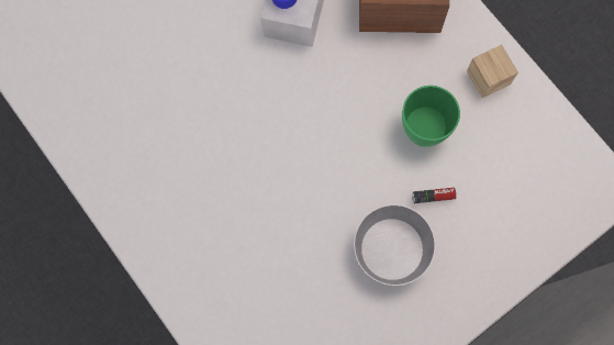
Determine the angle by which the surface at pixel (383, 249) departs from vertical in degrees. 90
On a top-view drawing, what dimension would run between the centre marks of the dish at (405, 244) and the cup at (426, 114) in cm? 15.4
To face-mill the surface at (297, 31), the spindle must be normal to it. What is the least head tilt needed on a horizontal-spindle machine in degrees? 1
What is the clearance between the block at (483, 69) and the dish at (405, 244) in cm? 17.3
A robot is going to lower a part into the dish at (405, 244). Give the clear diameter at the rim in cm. 8.9
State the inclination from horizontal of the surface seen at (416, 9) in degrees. 88
